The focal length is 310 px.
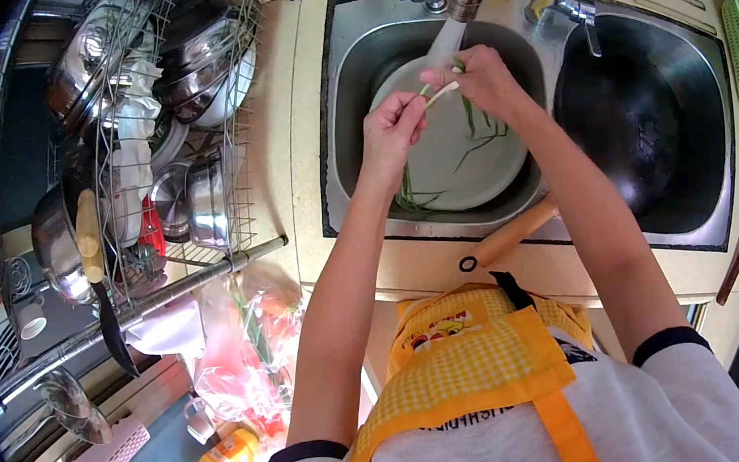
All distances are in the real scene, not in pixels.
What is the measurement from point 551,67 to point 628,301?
1.181ft

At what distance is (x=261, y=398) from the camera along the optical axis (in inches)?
19.66

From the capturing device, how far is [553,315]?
1.084 ft

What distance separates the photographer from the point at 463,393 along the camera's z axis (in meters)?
0.184

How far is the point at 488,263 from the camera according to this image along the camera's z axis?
43.1 cm

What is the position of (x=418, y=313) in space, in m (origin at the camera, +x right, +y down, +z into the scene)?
(0.066, 0.114, 0.416)

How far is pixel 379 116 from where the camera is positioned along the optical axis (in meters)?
0.327

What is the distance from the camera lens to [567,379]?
0.152 m

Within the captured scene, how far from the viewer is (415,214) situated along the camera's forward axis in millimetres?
469

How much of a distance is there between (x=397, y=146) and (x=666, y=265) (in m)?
0.489

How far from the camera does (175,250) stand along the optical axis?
514mm

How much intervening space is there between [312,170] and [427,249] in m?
0.230

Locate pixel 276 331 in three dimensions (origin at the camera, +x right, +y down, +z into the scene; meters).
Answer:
(-0.175, 0.178, 0.530)

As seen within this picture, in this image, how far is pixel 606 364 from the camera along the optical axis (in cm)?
15.7

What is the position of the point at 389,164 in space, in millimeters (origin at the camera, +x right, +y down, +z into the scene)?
(20, -70, 329)
